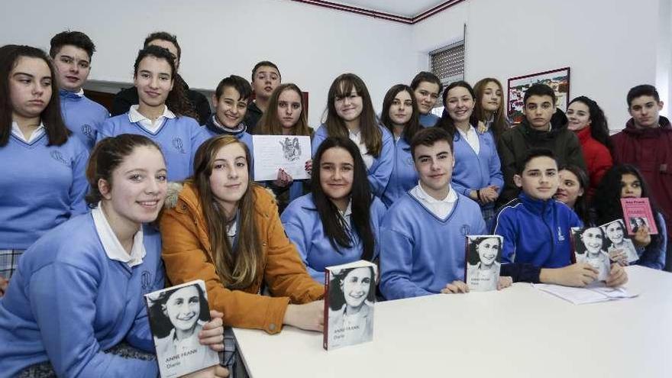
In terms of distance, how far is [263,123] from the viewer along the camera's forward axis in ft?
9.89

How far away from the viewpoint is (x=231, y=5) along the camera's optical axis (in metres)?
5.86

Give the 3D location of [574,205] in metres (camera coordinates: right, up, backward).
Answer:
(1.61, -0.11, -2.85)

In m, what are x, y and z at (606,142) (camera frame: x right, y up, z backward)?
(2.23, 0.38, -3.47)

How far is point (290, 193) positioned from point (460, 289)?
1605mm

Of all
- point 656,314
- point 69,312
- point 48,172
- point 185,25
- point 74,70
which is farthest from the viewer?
point 185,25

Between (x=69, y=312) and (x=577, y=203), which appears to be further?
(x=577, y=203)

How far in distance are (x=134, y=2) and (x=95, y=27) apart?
57 cm

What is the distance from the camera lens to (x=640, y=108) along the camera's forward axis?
3.33 meters

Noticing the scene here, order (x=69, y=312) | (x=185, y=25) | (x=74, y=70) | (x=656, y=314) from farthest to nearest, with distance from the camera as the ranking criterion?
(x=185, y=25), (x=74, y=70), (x=656, y=314), (x=69, y=312)

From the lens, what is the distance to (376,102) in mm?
7133

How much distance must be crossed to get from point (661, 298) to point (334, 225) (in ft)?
4.60

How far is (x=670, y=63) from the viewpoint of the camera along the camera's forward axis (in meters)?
4.13

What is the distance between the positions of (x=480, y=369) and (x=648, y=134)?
10.5 feet

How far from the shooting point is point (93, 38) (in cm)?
505

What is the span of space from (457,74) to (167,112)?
5.36 meters

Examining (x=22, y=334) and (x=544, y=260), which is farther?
(x=544, y=260)

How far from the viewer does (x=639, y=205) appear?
7.45 ft

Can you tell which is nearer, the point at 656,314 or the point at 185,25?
the point at 656,314

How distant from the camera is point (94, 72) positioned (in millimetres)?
5090

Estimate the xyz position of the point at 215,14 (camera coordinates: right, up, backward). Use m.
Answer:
(-1.64, 2.37, -5.75)

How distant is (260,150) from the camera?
2646 mm

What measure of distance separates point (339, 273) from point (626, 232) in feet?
4.89
